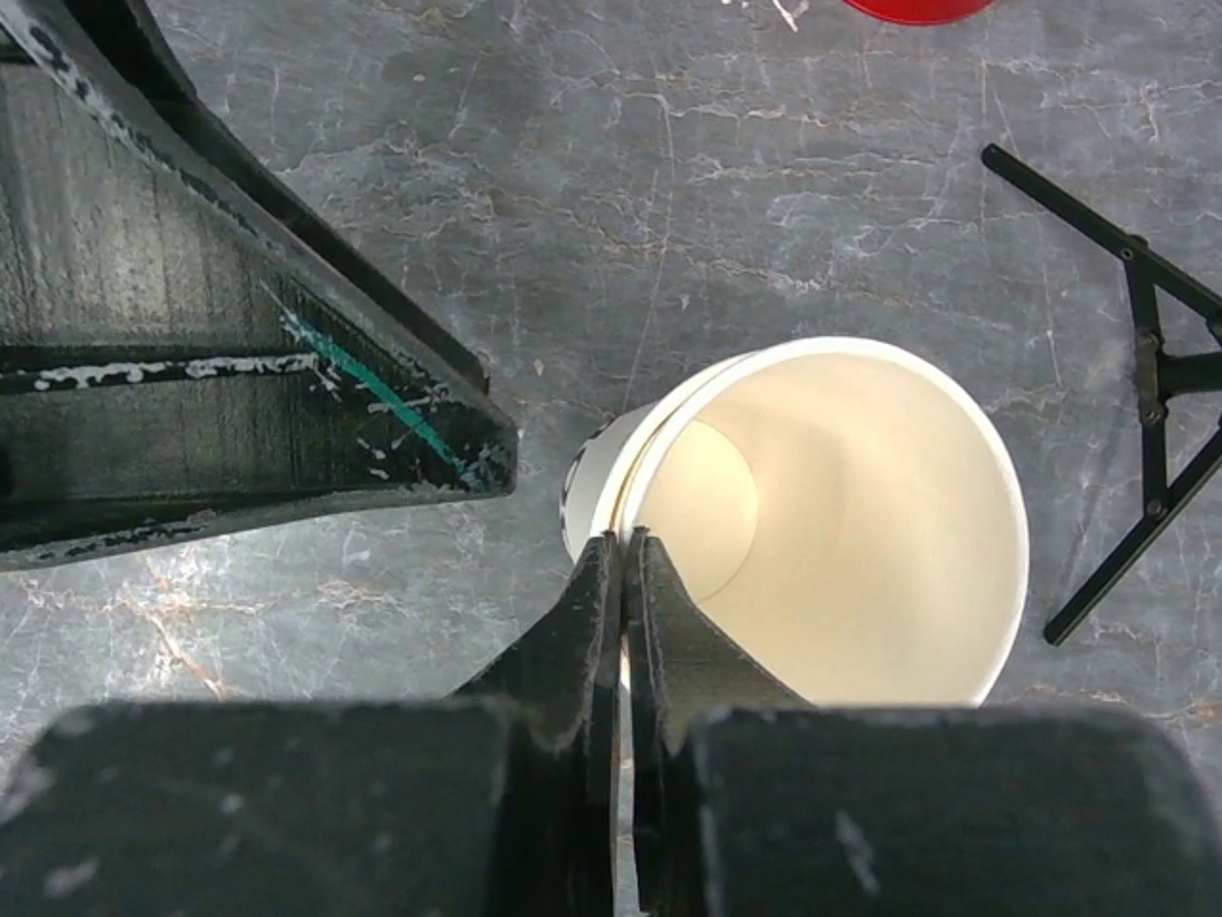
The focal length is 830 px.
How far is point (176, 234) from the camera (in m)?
0.109
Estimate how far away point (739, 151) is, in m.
0.302
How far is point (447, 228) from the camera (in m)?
0.289
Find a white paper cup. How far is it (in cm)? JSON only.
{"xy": [816, 476], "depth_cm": 20.5}
